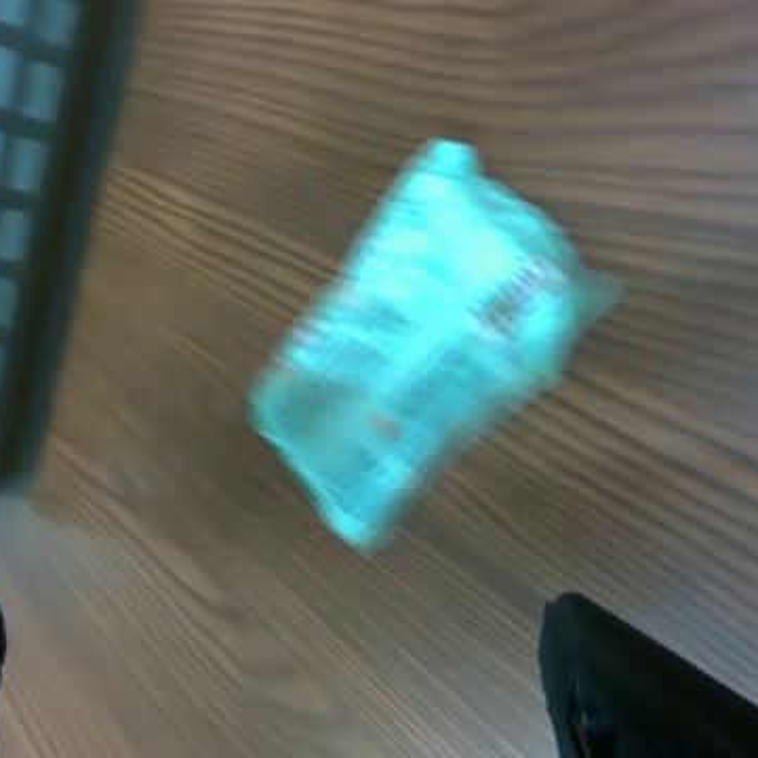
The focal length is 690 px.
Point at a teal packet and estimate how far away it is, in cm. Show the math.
Position in the image: (434, 335)
Opposite edges: (297, 473), (538, 211)
Size in the image = sqrt((538 - 297)**2 + (473 - 211)**2) = 356 px
Actual size ~ 11.7 cm
Distance from the camera = focal length * actual size / size in the image = 690 * 11.7 / 356 = 22.7 cm
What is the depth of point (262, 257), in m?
0.300
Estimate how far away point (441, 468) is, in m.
0.241
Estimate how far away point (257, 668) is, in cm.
30.0
